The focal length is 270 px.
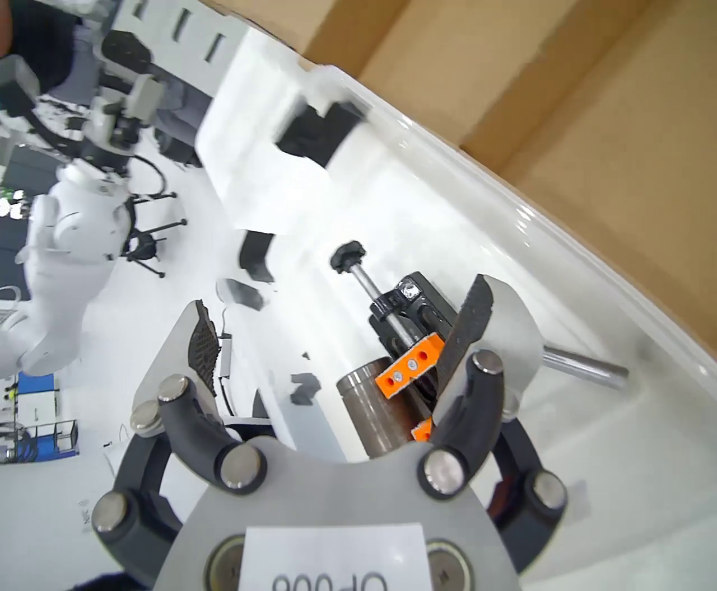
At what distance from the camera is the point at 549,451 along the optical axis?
0.17 metres

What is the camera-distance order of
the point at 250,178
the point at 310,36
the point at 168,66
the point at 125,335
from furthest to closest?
the point at 125,335 → the point at 168,66 → the point at 250,178 → the point at 310,36

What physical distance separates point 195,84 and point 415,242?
1.32 meters

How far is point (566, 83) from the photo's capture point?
163 millimetres

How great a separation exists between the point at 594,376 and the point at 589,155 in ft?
0.47

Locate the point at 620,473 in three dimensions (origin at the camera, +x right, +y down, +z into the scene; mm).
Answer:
(165, 112, 143)

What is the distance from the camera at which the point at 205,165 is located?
0.50m

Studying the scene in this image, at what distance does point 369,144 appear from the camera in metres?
0.27

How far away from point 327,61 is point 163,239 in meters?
2.78

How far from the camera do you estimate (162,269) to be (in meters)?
2.41

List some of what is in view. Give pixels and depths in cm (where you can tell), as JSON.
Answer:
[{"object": "knobbed screw", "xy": [347, 258], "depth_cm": 19.6}, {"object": "dark cylinder", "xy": [369, 407]}, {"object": "steel rod", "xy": [587, 370], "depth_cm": 15.5}]

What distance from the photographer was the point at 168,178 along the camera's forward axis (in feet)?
8.14

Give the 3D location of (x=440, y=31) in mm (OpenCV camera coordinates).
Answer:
(84, -238, 228)

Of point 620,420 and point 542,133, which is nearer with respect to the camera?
point 620,420

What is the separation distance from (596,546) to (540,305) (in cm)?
15.9

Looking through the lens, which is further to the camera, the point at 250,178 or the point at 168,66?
the point at 168,66

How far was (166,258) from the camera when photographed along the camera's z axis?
2.38 meters

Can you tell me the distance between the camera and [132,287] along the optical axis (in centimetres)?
275.8
